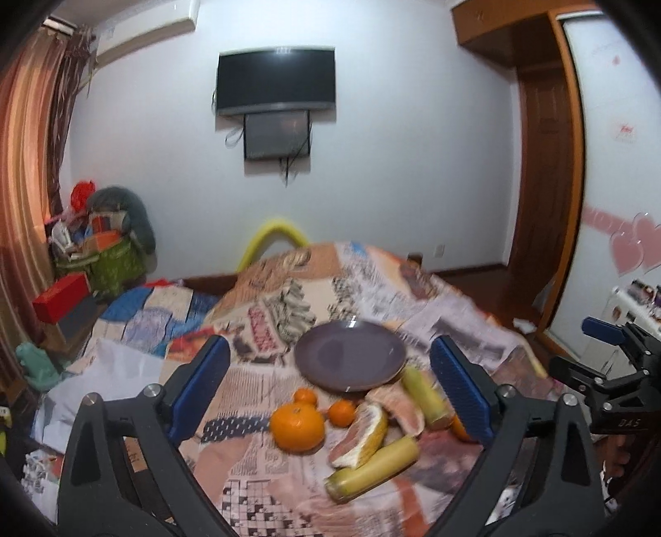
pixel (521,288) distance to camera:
69.9 inches
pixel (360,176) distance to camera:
62.6 inches
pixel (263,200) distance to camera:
59.9 inches
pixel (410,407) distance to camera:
11.3 inches
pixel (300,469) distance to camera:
8.6 inches
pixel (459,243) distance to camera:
77.1 inches
